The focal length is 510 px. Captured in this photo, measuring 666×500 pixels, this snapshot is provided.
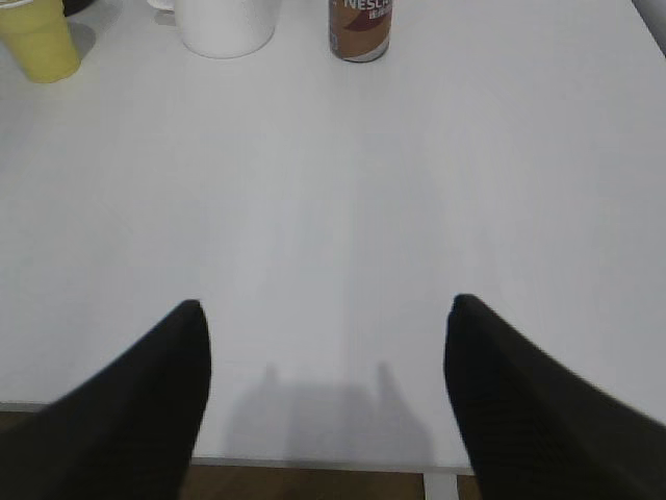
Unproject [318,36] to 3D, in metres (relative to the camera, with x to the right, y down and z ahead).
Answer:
(-0.015, -0.174, 0.459)

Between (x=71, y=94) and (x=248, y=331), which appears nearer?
(x=248, y=331)

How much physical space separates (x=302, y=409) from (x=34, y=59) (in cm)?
34.6

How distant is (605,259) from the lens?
1.044 ft

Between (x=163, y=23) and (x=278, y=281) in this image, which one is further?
(x=163, y=23)

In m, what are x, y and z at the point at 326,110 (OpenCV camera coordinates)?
(-0.007, -0.094, 0.401)

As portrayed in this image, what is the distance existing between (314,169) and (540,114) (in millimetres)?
180

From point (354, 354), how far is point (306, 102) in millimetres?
213

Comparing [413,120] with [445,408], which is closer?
[445,408]

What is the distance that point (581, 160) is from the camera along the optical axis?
365mm

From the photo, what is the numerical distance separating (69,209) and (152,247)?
0.230 ft

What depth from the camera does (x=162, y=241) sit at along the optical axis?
0.332 meters

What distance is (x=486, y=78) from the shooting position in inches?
16.48

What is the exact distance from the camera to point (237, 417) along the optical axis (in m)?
0.268

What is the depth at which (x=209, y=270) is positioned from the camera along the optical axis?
319 millimetres

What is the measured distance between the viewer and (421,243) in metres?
0.327

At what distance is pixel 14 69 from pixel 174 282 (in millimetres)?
273

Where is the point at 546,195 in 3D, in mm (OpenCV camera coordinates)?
(143, -24, 348)

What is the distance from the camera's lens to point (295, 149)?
377mm

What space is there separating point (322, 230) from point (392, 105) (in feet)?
0.432

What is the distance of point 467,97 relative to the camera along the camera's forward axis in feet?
1.334
